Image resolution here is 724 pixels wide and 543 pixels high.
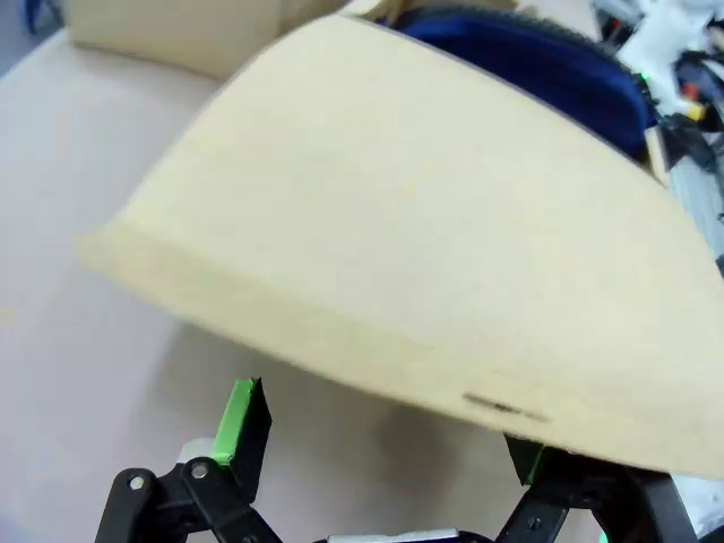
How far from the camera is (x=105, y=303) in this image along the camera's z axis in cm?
19.5

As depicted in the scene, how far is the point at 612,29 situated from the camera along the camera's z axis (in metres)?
1.499

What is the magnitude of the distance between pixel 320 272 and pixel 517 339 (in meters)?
0.057

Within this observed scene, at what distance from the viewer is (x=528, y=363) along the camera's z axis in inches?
4.02

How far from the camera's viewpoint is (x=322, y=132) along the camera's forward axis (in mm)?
136

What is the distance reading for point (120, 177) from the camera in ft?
0.752

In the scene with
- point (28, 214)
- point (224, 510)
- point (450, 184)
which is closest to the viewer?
point (224, 510)

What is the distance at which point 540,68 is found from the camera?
8.95 inches

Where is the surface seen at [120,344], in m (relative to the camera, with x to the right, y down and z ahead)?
(-0.127, 0.035, 0.188)

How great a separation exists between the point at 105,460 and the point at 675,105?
107.8 cm

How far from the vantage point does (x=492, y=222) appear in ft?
0.428

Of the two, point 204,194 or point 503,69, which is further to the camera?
point 503,69

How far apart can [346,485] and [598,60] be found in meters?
0.298

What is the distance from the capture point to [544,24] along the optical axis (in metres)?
0.216

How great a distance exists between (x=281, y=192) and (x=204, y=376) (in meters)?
0.119

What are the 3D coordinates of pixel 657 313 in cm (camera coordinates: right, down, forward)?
(10.9, 1.3, 12.4)

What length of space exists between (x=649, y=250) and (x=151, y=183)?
19.4 cm

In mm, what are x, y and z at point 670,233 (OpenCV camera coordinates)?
(156, -22, 166)

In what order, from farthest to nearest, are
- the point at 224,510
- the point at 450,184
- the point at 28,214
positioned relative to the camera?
the point at 28,214 > the point at 450,184 > the point at 224,510

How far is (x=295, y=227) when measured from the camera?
113mm

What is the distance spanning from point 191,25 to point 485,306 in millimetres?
279

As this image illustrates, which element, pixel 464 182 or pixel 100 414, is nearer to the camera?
pixel 464 182

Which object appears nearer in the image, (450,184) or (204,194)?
(204,194)
